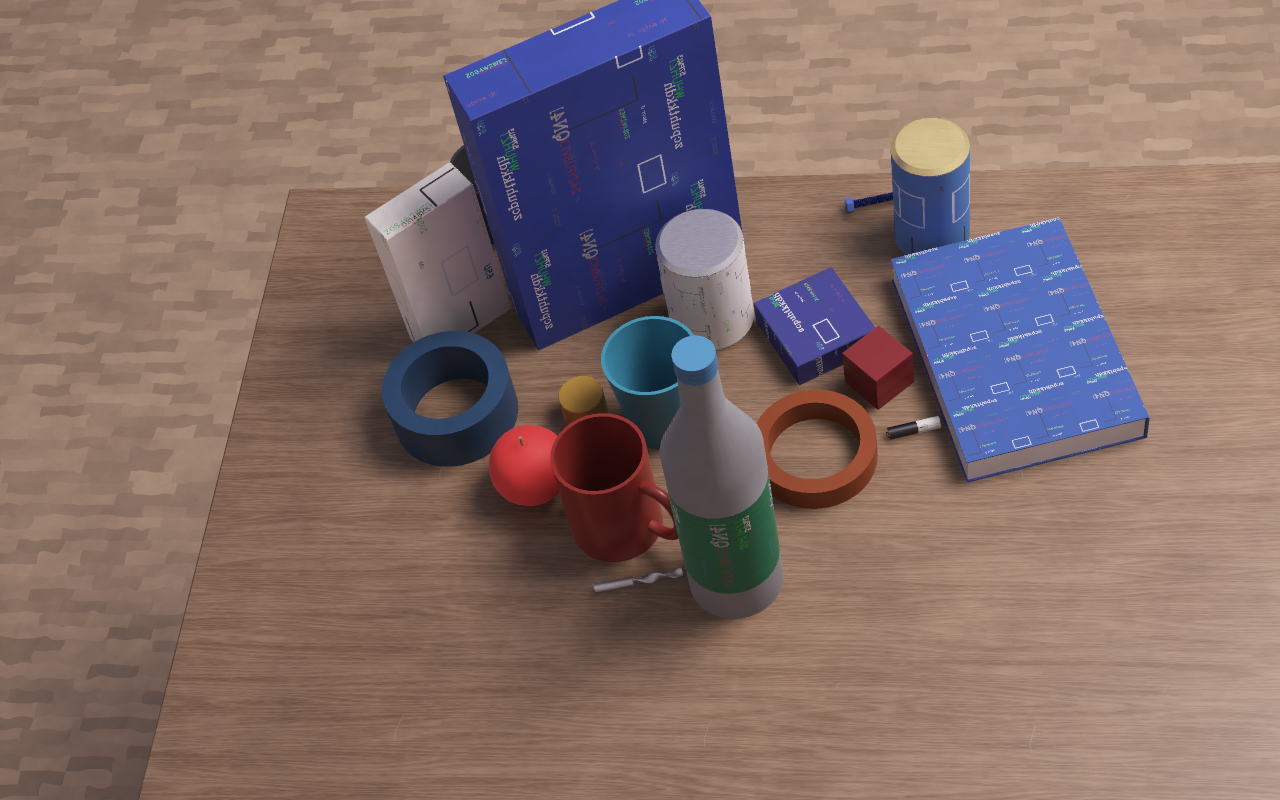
> Which has the larger distance to the camera, the can at pixel (x=706, y=275) or the bottle at pixel (x=719, y=491)?
the can
> What's the camera depth reading for the cylinder at pixel (x=581, y=398)?
1.7 m
> What depth does the camera see pixel (x=1034, y=444) at?
1.6 m
> What's the range from the camera to pixel (x=467, y=580)?
1.6 m
> what's the real distance the bottle at pixel (x=719, y=491) to the cylinder at pixel (x=581, y=398)
0.3 m
